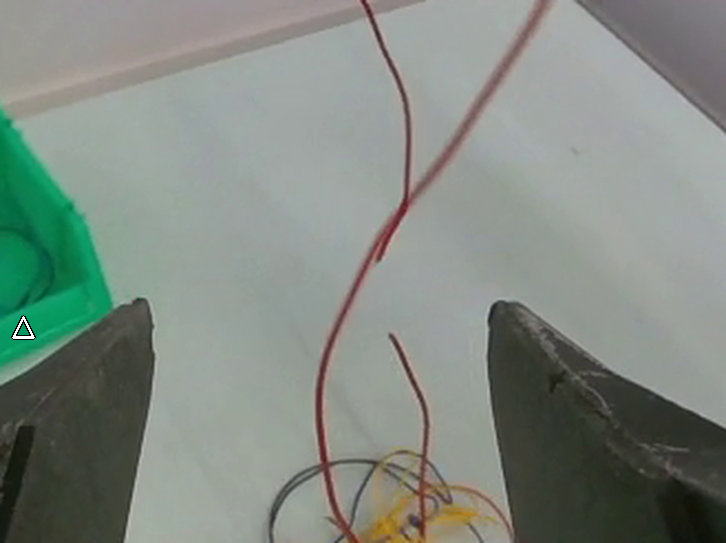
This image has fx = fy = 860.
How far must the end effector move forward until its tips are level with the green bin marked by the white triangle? ~218mm.
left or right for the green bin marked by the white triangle Left.
